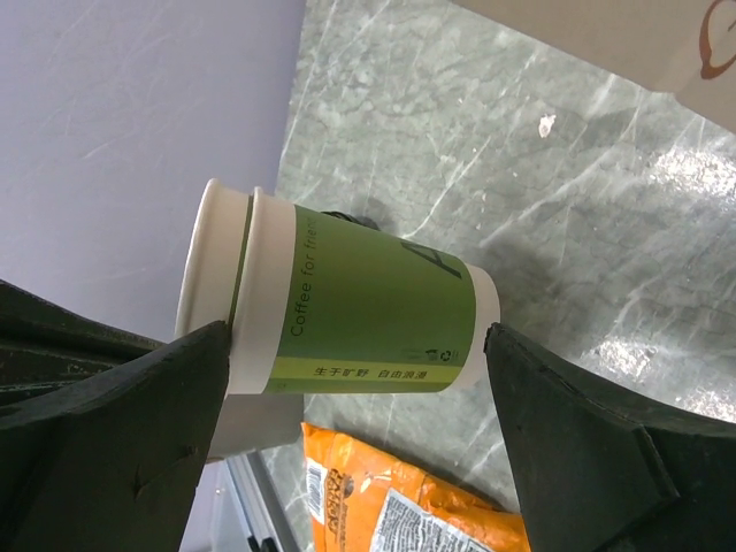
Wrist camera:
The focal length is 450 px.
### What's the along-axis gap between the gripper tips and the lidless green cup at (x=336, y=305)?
0.012 meters

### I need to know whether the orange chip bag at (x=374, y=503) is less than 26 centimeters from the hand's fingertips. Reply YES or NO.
YES

